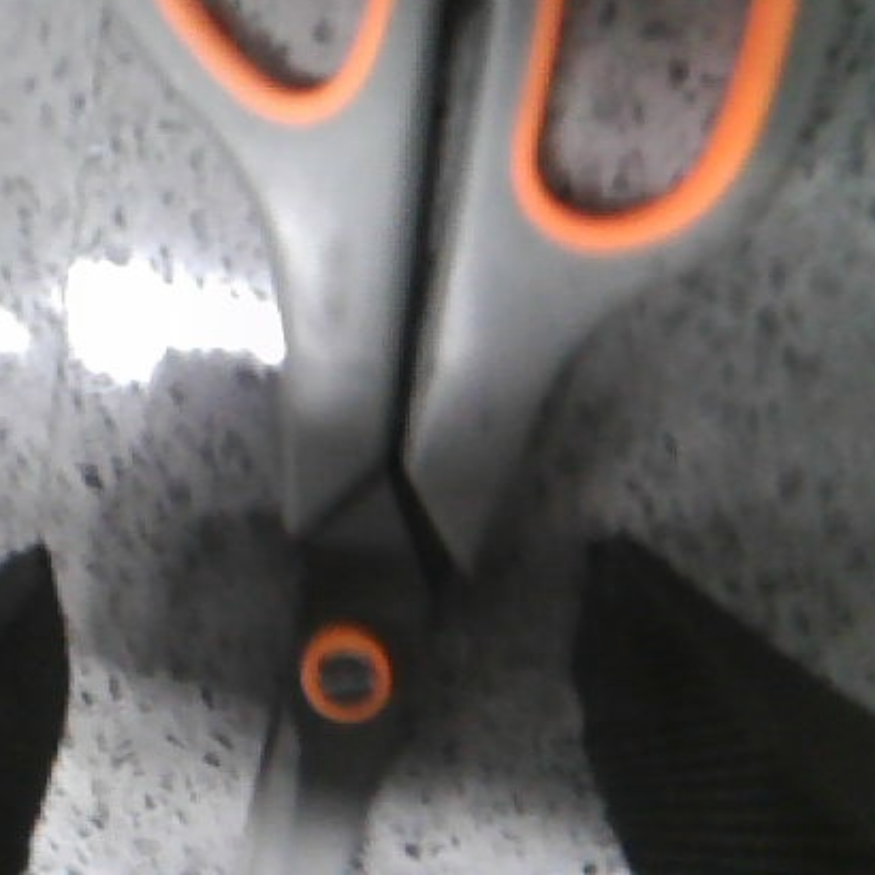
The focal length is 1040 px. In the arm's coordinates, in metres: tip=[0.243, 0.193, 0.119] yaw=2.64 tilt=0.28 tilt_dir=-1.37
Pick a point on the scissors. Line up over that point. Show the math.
Scissors: at (432, 329)
Going straight down, the gripper lands at: (338, 624)
Gap right in the picture: about 0.011 m
Gap up in the picture: about 0.032 m
Picture right, in the arm's axes = (cos(yaw), sin(yaw)) = (cos(2.64), sin(2.64)) = (-0.877, 0.481)
Picture up, in the arm's axes = (-sin(yaw), cos(yaw)) = (-0.481, -0.877)
Move = gap right * picture right + gap up * picture up = 0.011 * (-0.877, 0.481) + 0.032 * (-0.481, -0.877) = (-0.025, -0.023) m
New position = tip + move = (0.243, 0.193) + (-0.025, -0.023) = (0.218, 0.170) m
Length of the move = sqrt((-0.025)^2 + (-0.023)^2) = 0.034 m
Lined up before the move (within 0.02 m)? 0.034 >= 0.02, so no
